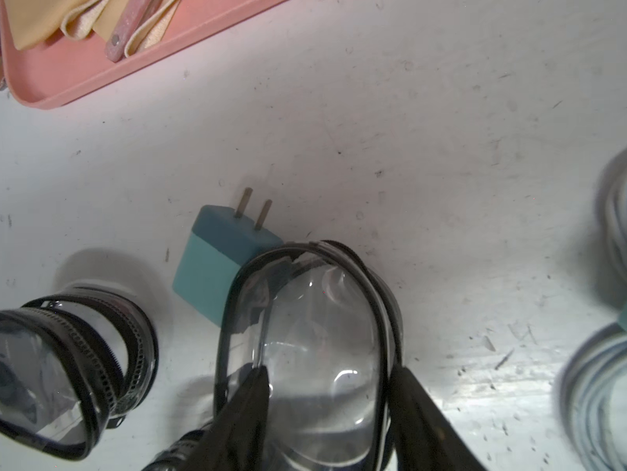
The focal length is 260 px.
**Question:** How long would a straight line from point 541,362 to point 263,33 be?
(A) 6.5 cm
(B) 20.5 cm
(C) 11.6 cm
**Answer:** B

**Question:** How far is point 234,100 from me, looking through this camera?
(A) 3.8 cm
(B) 15.5 cm
(C) 7.6 cm
**Answer:** B

**Question:** Say the depth of point 263,33.
(A) 14.9 cm
(B) 29.2 cm
**Answer:** A

**Question:** Depth of point 432,376 from the viewer?
(A) 12.2 cm
(B) 6.2 cm
(C) 47.2 cm
(D) 24.0 cm
**Answer:** A

**Question:** Which one is more in the foreground, point 541,362 or point 153,327?
(A) point 153,327
(B) point 541,362
**Answer:** B

**Question:** Along the viewing direction, how far away is point 358,77?
(A) 9.2 cm
(B) 27.3 cm
(C) 13.2 cm
(D) 19.0 cm
**Answer:** C

